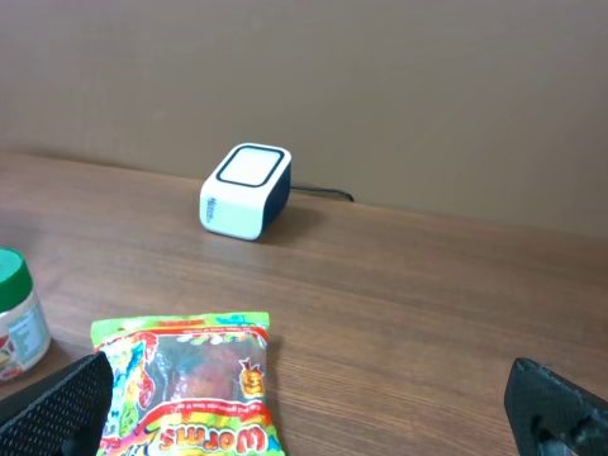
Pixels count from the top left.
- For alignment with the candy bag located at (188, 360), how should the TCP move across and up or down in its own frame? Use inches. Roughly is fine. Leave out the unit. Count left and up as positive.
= [3, -5]
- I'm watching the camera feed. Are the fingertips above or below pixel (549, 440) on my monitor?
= above
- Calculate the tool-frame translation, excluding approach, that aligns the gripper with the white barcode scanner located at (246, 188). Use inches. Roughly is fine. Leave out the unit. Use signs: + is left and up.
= [3, -4]
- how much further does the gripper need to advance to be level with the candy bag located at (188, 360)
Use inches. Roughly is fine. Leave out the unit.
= 6
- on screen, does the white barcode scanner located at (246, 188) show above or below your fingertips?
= above
